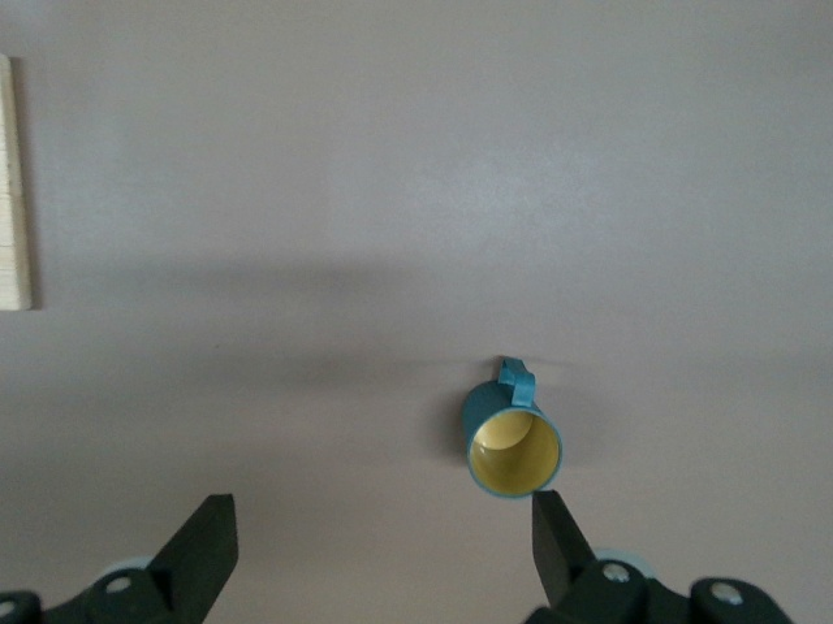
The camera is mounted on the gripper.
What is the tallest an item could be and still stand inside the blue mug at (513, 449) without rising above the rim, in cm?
8.2

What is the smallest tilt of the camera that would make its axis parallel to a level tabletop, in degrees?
81

